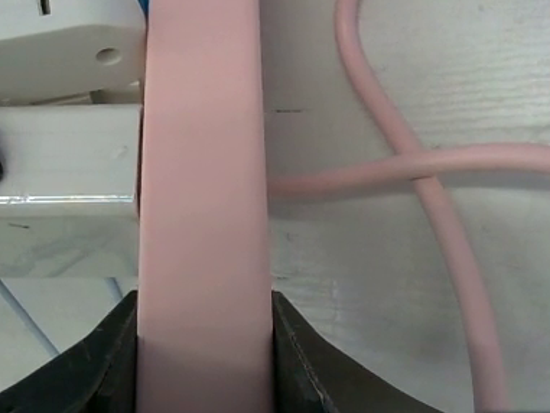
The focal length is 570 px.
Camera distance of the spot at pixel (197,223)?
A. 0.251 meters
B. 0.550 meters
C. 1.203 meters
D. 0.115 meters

D

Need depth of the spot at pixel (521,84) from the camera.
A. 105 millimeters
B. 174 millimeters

B

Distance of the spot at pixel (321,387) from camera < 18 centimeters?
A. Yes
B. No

A

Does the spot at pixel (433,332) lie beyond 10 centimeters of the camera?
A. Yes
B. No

A

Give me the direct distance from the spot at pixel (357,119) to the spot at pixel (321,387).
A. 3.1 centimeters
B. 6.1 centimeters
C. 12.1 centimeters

C

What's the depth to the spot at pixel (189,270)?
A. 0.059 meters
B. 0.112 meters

B

